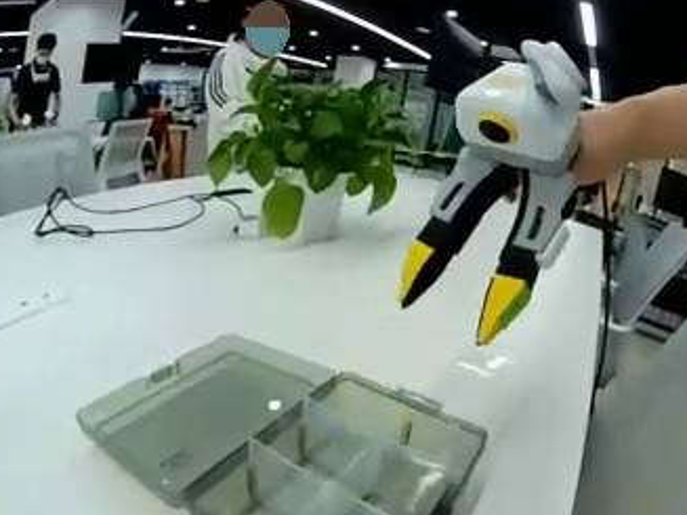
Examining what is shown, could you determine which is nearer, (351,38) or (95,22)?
(95,22)

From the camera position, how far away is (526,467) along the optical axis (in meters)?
0.291

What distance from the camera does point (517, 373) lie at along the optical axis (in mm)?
432

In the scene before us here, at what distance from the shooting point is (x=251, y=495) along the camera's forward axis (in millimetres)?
237

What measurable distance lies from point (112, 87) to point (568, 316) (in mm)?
4044

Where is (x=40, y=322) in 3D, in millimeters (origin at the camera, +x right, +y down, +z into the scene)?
(-344, 54, 413)

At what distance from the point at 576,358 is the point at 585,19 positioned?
494.3cm

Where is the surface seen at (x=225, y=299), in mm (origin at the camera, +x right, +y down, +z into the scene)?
(-141, 47, 516)

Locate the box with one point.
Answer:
[318,476]

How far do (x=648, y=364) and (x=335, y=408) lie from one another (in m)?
0.297

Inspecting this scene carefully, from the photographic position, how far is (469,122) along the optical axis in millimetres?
274

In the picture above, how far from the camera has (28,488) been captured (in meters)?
0.210

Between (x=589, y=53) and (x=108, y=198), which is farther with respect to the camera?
(x=589, y=53)

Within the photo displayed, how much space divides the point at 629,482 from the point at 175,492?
1.003 feet

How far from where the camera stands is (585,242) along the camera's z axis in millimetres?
1235

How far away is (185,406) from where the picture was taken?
0.938 feet

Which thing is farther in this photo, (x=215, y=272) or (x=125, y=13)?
(x=125, y=13)

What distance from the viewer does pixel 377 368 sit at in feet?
1.340
